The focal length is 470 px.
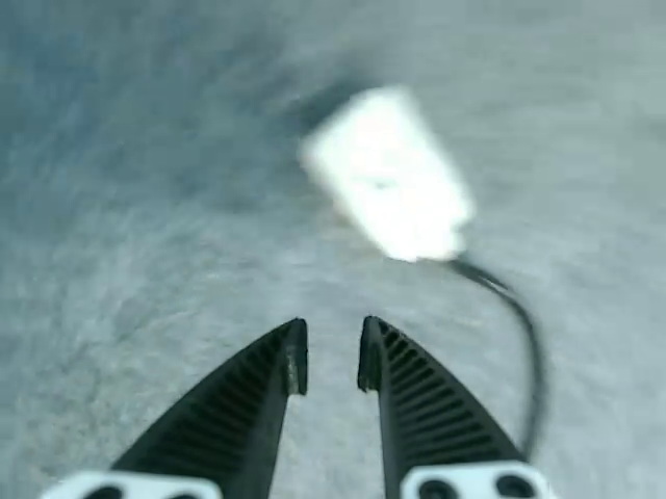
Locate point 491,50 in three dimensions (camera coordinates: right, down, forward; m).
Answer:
(0.050, -0.068, 0.159)

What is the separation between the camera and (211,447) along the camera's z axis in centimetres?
8.5

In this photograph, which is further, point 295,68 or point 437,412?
point 295,68

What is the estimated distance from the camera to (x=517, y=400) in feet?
0.611

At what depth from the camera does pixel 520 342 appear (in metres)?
0.182

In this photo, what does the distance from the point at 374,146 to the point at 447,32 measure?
0.044 metres

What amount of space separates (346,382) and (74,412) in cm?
9.5

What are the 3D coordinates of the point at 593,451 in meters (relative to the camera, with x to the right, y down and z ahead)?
(0.104, 0.084, 0.195)

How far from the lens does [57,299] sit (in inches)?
6.13

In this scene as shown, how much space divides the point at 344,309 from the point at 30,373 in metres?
0.109

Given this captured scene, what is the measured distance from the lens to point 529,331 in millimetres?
182

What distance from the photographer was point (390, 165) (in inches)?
6.40

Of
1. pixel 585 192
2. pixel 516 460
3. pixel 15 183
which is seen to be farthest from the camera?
pixel 585 192

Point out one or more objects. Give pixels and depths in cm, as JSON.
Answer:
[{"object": "blurred white block", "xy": [390, 172], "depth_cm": 16.3}]

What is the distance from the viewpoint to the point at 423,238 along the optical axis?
169 millimetres

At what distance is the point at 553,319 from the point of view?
182 mm

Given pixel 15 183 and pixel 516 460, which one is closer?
pixel 516 460
